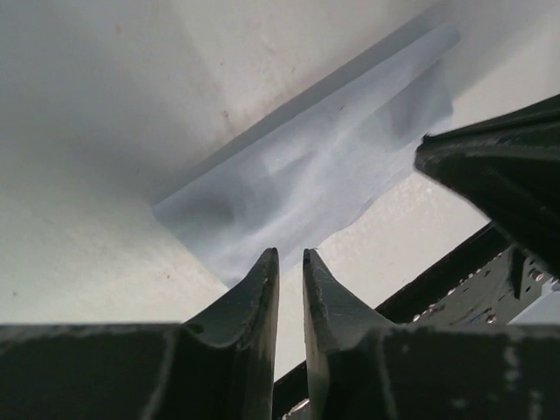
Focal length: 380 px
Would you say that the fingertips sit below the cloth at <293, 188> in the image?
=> yes
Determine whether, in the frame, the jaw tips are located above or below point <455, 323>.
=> above
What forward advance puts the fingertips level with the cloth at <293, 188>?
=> ~29 mm
